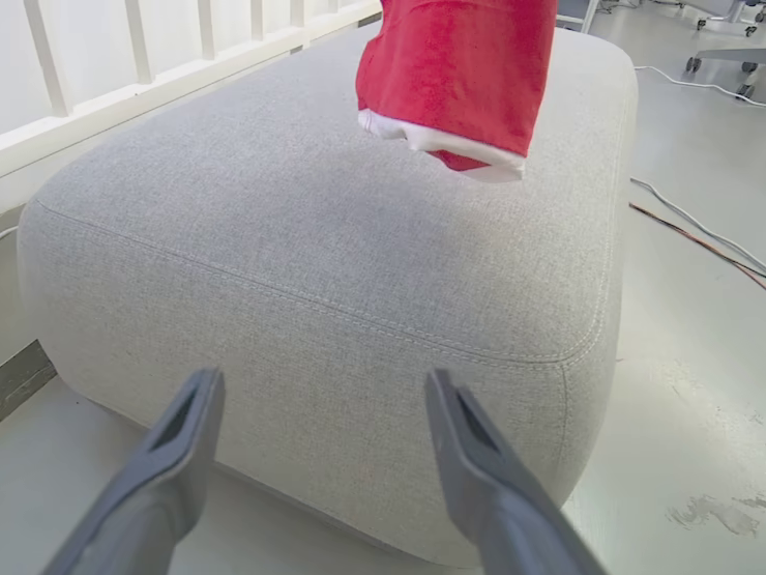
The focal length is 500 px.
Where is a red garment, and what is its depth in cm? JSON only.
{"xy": [453, 65], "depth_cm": 29.0}
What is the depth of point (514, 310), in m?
0.34
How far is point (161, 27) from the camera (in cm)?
97.8
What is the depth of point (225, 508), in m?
0.59
